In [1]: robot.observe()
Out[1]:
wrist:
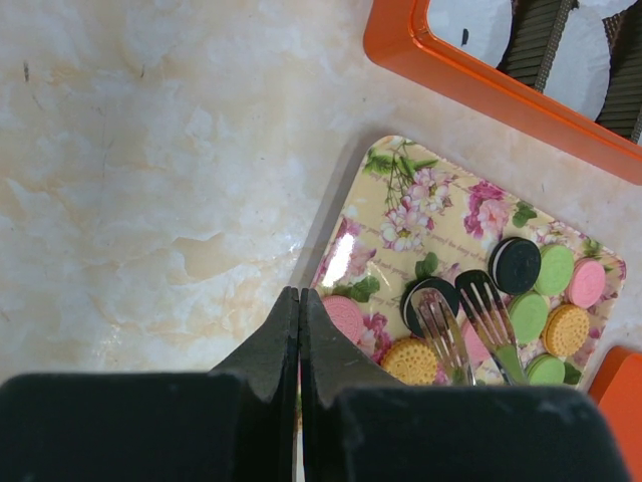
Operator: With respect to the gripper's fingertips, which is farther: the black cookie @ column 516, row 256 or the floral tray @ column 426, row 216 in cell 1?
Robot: the black cookie
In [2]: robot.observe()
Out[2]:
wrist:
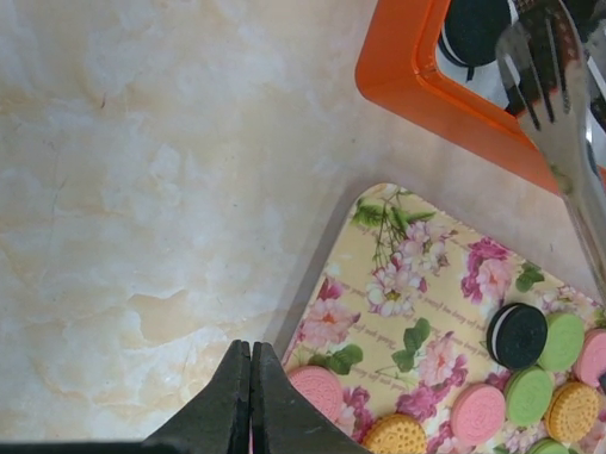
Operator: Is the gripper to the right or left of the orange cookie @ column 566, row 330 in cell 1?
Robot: left
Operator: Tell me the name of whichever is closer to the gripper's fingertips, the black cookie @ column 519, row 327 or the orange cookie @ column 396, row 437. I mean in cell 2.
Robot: the orange cookie
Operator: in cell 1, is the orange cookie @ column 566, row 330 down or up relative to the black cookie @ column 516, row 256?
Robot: down
